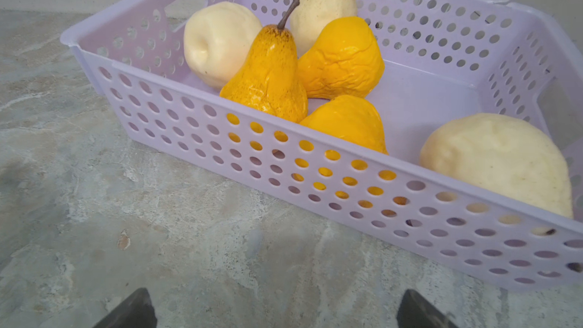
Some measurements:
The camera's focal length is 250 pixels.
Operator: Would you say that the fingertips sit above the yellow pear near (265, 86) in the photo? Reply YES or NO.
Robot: NO.
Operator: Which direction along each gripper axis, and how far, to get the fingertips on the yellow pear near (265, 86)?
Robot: 0.7 centimetres left, 5.0 centimetres up, 11.3 centimetres forward.
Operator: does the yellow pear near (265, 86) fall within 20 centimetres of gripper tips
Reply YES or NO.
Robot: YES.
